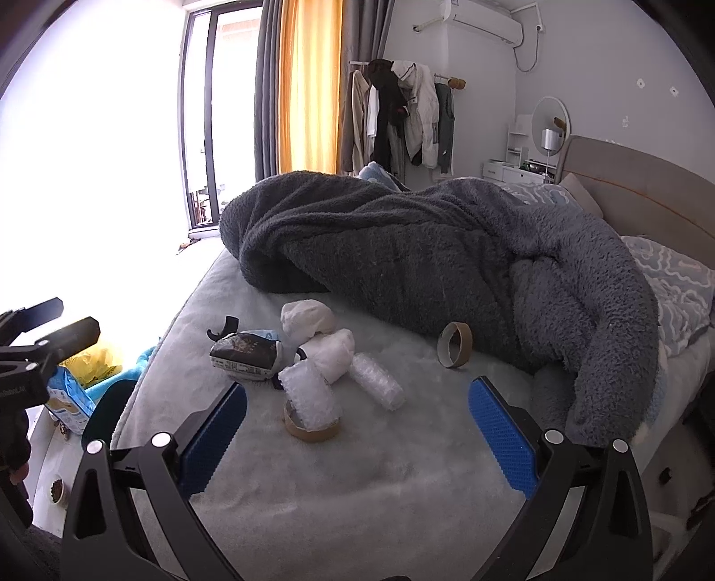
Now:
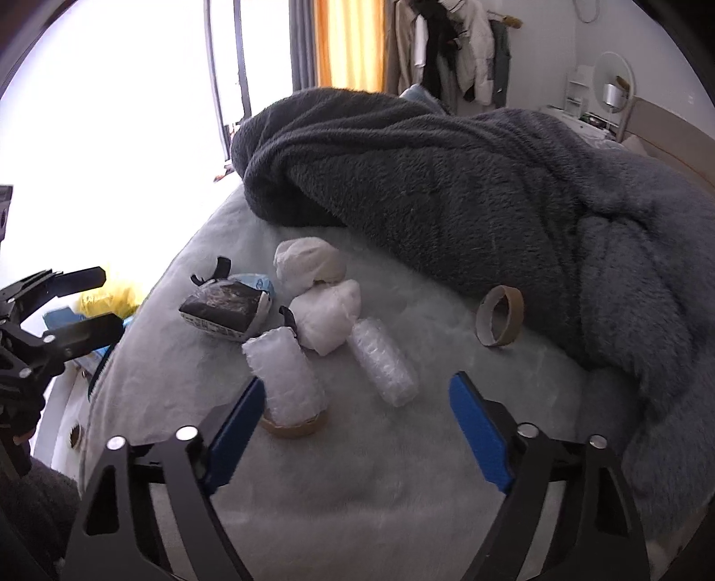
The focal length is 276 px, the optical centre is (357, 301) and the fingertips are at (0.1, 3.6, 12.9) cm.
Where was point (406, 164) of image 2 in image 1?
[375, 240]
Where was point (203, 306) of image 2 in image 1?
[232, 351]
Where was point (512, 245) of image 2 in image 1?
[458, 292]
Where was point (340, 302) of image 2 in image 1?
[342, 342]
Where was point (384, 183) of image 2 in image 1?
[359, 256]
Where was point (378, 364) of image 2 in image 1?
[375, 380]
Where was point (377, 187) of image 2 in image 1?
[354, 260]
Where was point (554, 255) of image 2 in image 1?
[491, 294]
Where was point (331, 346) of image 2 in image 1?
[336, 375]
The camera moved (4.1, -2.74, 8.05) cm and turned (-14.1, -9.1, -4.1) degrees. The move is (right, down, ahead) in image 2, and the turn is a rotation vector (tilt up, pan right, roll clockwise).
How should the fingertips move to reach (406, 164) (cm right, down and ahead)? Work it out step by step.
Same point in image 1: (375, 240)
Lens distortion: too large to triangulate
Estimated depth ≈ 26.6 cm
Right of the camera ≈ 5.3 cm
Down from the camera ≈ -14.7 cm
From the fingertips = (right, down, depth) - fingertips = (5.3, -14.7, 26.6) - (0.1, 3.6, 12.9) = (5.2, -18.3, 13.7) cm
Between the fingers? no
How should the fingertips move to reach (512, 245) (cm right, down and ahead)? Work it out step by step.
Same point in image 1: (458, 292)
Lens distortion: too large to triangulate
Estimated depth ≈ 22.7 cm
Right of the camera ≈ 14.8 cm
Down from the camera ≈ -5.4 cm
From the fingertips = (right, down, depth) - fingertips = (14.8, -5.4, 22.7) - (0.1, 3.6, 12.9) = (14.7, -9.0, 9.8) cm
Between the fingers? no
